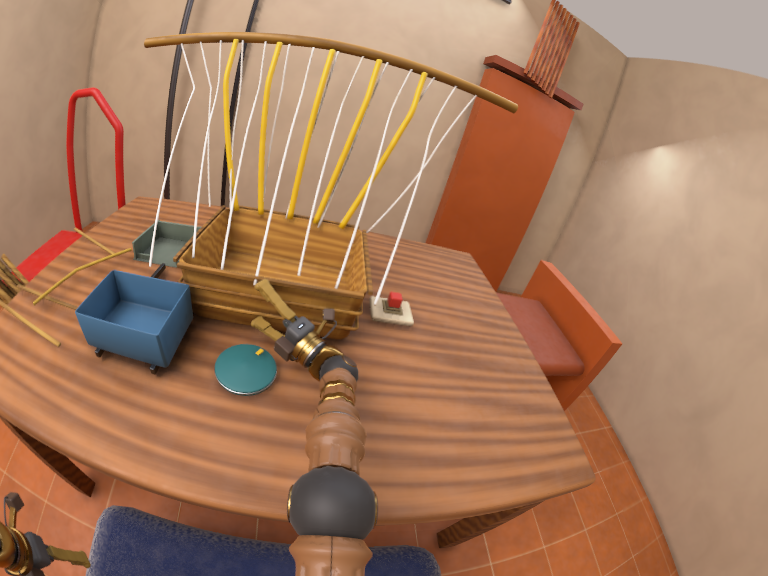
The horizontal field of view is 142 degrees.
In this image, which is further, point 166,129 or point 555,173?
point 555,173

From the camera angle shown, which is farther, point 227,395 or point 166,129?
point 166,129

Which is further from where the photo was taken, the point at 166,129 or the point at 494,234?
the point at 494,234

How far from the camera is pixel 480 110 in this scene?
5.796 ft

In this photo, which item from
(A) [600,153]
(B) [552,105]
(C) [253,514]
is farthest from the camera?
(A) [600,153]

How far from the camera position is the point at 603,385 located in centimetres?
180.9

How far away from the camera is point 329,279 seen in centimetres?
90.4

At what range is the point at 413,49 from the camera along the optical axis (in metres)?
1.640

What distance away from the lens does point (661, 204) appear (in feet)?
4.843

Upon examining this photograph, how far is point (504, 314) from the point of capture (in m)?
1.042

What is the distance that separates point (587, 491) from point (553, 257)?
6.780 ft

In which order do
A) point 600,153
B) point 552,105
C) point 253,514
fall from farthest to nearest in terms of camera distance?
point 600,153, point 552,105, point 253,514

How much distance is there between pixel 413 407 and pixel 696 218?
209.3cm

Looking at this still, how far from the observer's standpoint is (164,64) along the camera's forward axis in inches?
55.93

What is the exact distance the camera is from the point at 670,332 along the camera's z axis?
134.4 cm

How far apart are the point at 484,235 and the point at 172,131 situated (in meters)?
2.548

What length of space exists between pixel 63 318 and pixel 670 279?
2.798m

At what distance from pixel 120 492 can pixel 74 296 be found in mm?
776

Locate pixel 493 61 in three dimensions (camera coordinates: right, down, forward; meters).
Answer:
(0.705, -1.458, 1.539)

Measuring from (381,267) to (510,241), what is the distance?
5.509ft

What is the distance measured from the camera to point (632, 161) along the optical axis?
1.718 metres

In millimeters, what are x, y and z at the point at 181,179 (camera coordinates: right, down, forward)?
(-1573, -843, 1952)

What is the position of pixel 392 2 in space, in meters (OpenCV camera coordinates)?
(0.056, -1.877, 1.428)
